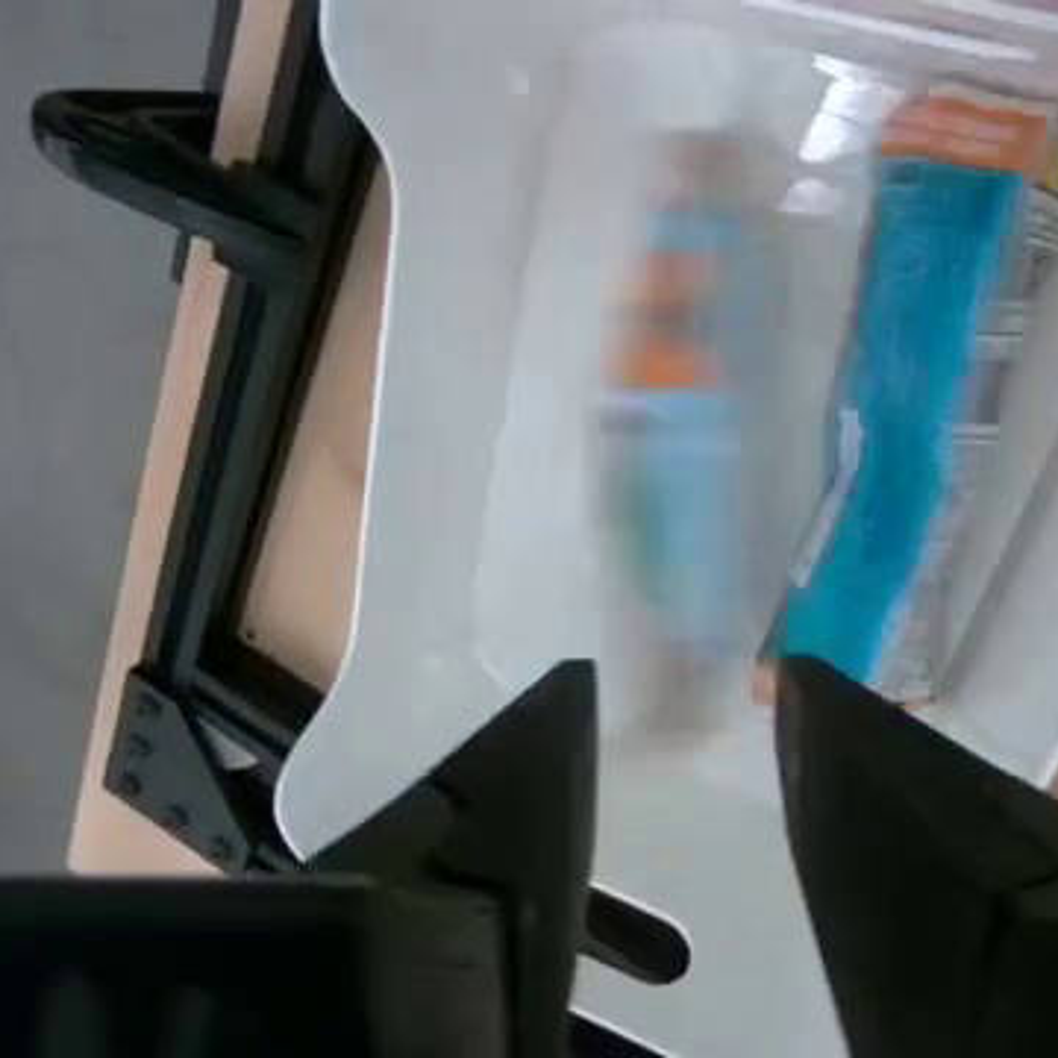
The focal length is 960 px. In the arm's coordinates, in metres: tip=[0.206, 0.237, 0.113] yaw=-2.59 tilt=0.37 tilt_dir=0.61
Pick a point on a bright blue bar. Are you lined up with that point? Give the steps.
Bright blue bar: at (924, 442)
Going straight down, the gripper lands at: (835, 459)
Offset right in the picture ≈ 0.017 m
Offset up in the picture ≈ 0.007 m
Picture right, in the arm's axes = (cos(yaw), sin(yaw)) = (cos(-2.59), sin(-2.59)) = (-0.852, -0.524)
Picture up, in the arm's axes = (-sin(yaw), cos(yaw)) = (0.524, -0.852)
Move = offset right × picture right + offset up × picture up = 0.017 × (-0.852, -0.524) + 0.007 × (0.524, -0.852) = (-0.011, -0.015) m
New position = tip + move = (0.206, 0.237) + (-0.011, -0.015) = (0.195, 0.222) m
Length of the move = √((-0.011)² + (-0.015)²) = 0.019 m
Lined up (within 0.02 m)? 0.019 < 0.02, so yes
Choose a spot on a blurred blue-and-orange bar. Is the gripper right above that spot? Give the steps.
Blurred blue-and-orange bar: at (674, 442)
Going straight down, the gripper lands at: (835, 459)
Offset right in the picture ≈ -0.038 m
Offset up in the picture ≈ -0.001 m
Picture right, in the arm's axes = (cos(yaw), sin(yaw)) = (cos(-2.59), sin(-2.59)) = (-0.852, -0.524)
Picture up, in the arm's axes = (-sin(yaw), cos(yaw)) = (0.524, -0.852)
Move = offset right × picture right + offset up × picture up = -0.038 × (-0.852, -0.524) + (-0.001) × (0.524, -0.852) = (0.032, 0.021) m
New position = tip + move = (0.206, 0.237) + (0.032, 0.021) = (0.238, 0.258) m
Length of the move = √(0.032² + 0.021²) = 0.038 m
Lined up (within 0.02 m)? 0.038 ≥ 0.02, so no
